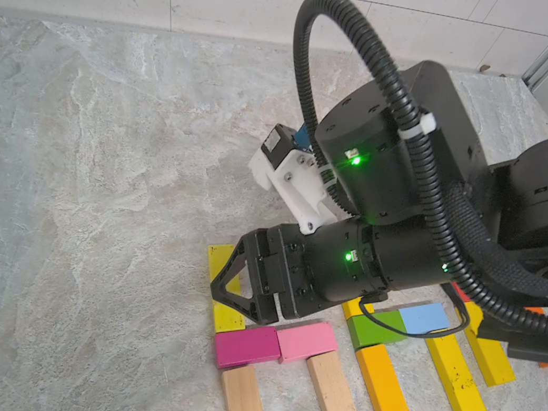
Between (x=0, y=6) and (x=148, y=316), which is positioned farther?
(x=0, y=6)

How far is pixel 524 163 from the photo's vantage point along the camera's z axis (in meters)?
0.18

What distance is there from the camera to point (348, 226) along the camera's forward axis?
0.754ft

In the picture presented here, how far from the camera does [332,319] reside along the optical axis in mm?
368

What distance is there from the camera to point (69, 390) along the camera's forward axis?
0.28 metres

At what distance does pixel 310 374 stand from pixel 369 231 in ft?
0.58

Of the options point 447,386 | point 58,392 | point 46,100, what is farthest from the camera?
point 46,100

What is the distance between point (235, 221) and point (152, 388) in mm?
178

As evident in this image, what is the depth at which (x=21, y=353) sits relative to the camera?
0.28m

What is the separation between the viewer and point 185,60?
53.0cm

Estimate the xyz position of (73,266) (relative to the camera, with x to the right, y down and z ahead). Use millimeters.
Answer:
(-186, 55, 330)

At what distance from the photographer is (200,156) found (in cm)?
44.0

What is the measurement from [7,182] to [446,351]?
0.48 metres

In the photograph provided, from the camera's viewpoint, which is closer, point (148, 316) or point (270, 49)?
point (148, 316)

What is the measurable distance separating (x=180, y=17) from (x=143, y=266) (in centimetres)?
39.0

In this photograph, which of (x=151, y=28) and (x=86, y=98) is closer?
(x=86, y=98)

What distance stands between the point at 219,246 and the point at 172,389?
0.14m

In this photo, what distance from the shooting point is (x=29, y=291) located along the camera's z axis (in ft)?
1.02

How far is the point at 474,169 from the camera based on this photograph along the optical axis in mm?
172

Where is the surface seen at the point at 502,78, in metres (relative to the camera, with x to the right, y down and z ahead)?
(0.492, -0.252, 0.777)

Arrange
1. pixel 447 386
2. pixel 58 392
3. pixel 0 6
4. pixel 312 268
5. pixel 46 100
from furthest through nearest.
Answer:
pixel 0 6 → pixel 46 100 → pixel 447 386 → pixel 58 392 → pixel 312 268

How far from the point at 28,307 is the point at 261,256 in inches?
8.48

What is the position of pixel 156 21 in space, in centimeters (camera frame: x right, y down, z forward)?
(-17.6, -25.3, 56.7)
